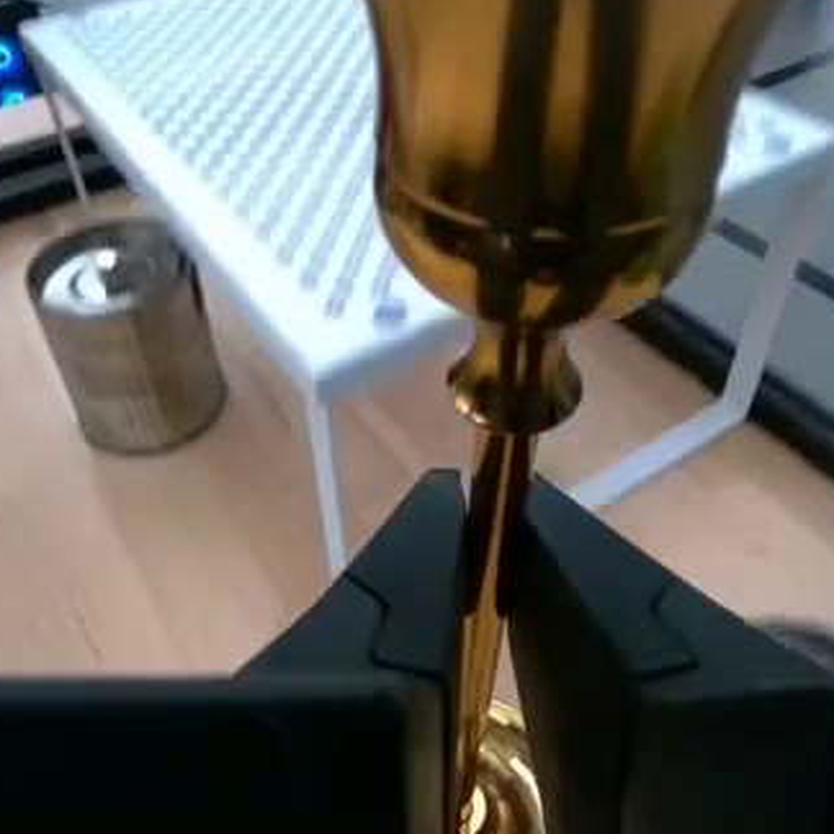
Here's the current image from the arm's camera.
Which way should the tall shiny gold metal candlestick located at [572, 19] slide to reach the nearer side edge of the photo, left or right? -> right
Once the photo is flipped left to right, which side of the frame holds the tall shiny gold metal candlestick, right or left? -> left
